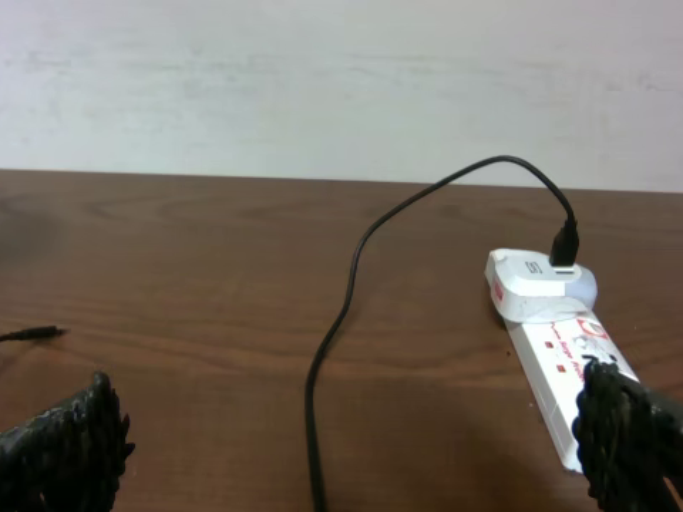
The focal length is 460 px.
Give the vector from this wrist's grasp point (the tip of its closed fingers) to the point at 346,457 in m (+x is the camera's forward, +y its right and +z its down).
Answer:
(0.176, 0.003, 0.084)

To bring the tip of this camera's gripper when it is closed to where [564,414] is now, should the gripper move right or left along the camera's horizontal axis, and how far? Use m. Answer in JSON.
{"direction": "right", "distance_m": 0.131}

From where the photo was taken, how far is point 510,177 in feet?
2.00

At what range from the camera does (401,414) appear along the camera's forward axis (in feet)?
0.98

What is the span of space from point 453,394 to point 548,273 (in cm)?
11.2

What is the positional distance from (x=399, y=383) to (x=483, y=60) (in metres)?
0.41

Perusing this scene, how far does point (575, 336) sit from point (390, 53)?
14.96 inches

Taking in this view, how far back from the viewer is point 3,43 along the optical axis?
552 millimetres

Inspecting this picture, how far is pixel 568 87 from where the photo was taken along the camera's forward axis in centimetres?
54.9

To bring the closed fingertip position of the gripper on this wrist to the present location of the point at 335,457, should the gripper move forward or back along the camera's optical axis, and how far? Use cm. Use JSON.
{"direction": "forward", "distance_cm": 17.6}

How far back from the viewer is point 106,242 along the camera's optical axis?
0.47m

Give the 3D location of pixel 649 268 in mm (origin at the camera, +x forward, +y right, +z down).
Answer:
(453, 304, 12)

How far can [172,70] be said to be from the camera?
22.00 inches

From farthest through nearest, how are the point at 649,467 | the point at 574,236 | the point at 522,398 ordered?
the point at 574,236 > the point at 522,398 > the point at 649,467

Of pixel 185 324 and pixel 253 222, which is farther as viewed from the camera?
pixel 253 222

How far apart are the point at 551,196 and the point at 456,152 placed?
134mm

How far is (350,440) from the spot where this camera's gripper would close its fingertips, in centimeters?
20.1

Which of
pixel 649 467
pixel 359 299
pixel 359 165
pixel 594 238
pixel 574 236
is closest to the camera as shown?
pixel 649 467

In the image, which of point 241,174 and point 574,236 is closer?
point 574,236

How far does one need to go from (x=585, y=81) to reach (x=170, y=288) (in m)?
0.52

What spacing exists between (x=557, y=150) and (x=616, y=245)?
15.9 cm

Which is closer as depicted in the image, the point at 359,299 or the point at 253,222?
the point at 359,299

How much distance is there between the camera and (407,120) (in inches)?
22.75

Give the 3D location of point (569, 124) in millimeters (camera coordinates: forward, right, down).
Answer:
(571, 284, -164)

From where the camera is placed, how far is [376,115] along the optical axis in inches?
22.69

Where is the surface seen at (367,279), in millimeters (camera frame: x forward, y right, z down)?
(427, 24, 22)

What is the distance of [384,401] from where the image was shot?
0.31 m
